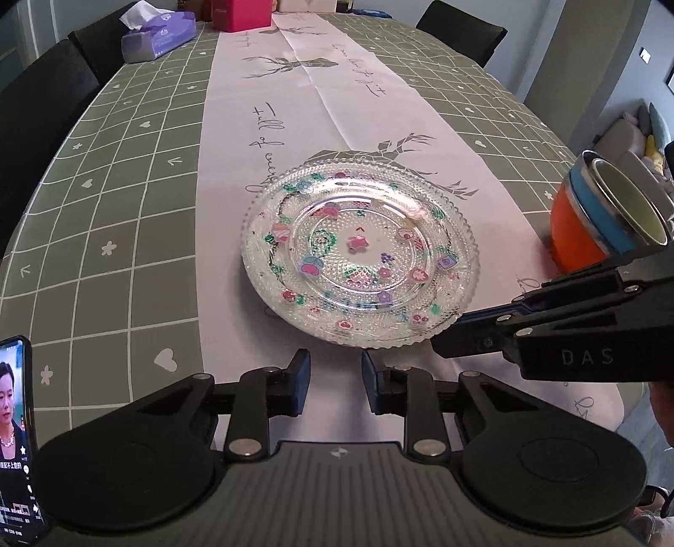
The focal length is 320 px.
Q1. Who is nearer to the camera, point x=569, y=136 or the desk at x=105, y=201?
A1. The desk at x=105, y=201.

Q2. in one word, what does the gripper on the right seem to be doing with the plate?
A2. holding

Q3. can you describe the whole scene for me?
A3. a long dining table with dark chairs is seen from above a black gripper, with a clear patterned glass plate held at its edge by another black gripper. stacked bowls sit on the right, a phone is playing a video on the left, and there are tissues and a few boxes at the far end. a sofa with cushions shows in the background on the right.

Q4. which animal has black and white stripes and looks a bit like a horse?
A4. a zebra

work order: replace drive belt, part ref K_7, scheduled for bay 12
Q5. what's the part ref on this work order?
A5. K_7

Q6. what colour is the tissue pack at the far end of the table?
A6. purple

